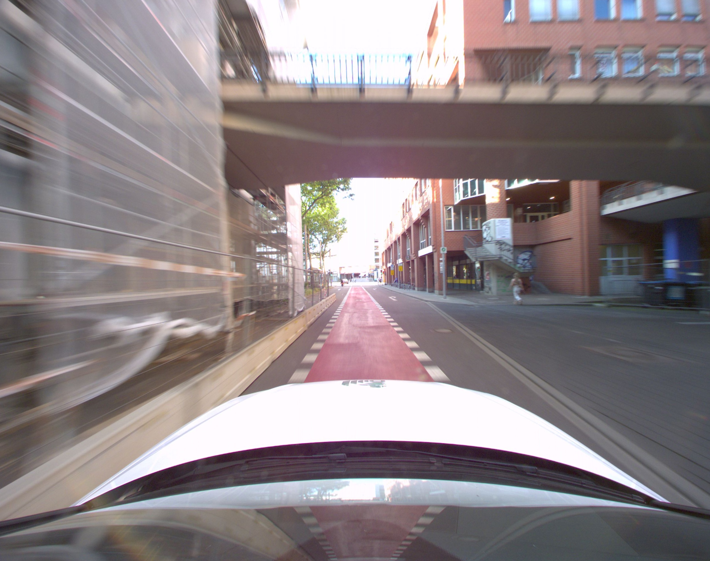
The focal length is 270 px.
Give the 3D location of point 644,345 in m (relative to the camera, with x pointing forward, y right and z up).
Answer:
(5.66, 6.07, -1.41)

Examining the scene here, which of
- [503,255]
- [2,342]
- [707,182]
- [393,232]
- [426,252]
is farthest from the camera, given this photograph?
[393,232]

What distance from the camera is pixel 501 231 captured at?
59.6 feet

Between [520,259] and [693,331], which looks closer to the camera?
[693,331]

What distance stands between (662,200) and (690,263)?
4.57m

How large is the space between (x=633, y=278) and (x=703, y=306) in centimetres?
756

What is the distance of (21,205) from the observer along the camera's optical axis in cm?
374

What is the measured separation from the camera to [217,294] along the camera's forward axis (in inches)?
207

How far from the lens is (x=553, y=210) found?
22.3 m

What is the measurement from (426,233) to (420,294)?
6.36 m

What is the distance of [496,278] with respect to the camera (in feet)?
59.8

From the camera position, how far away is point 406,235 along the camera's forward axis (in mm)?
36978

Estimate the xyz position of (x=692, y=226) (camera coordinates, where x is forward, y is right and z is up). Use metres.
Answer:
(14.18, 17.77, 2.75)

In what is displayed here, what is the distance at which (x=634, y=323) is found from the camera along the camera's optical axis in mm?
7924

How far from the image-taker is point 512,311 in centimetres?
1149

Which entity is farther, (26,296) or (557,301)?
(557,301)

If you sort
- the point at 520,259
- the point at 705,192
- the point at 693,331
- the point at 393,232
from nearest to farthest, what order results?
the point at 693,331
the point at 705,192
the point at 520,259
the point at 393,232

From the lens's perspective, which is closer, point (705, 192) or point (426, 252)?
point (705, 192)

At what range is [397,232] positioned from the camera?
37.3m

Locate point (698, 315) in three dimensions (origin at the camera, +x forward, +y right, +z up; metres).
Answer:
(9.20, 11.71, -1.27)

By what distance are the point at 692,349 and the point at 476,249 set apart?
48.0 ft

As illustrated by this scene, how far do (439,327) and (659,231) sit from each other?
57.8ft

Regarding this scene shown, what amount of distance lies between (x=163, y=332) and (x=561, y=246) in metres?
21.2
